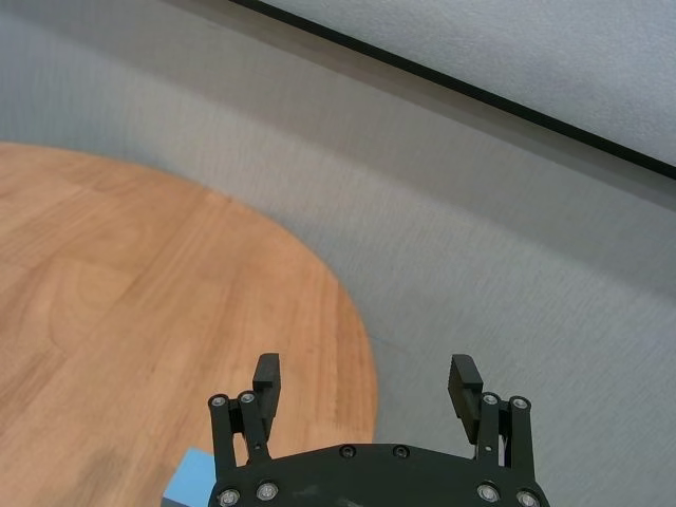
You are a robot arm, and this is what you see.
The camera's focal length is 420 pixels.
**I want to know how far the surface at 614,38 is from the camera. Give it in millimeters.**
roughly 396 mm

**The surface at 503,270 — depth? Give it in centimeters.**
roughly 53.7 cm

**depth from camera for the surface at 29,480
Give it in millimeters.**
roughly 220 mm

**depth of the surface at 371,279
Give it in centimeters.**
roughly 59.2 cm

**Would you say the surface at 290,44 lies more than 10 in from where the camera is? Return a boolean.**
true

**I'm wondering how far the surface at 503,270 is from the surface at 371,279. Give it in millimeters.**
roughly 176 mm

